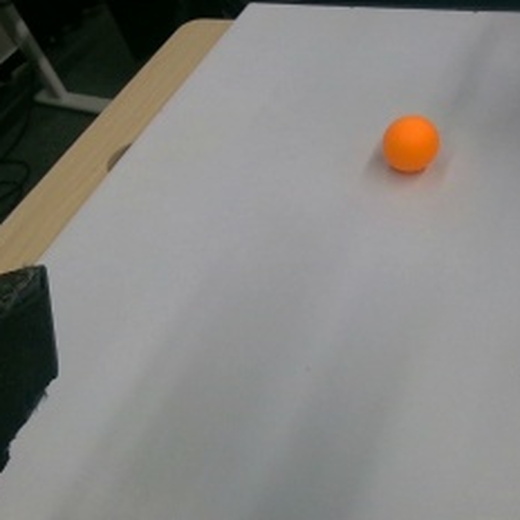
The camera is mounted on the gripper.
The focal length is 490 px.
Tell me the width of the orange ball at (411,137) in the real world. Around 37 millimeters.
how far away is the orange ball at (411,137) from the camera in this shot Around 341 millimeters.
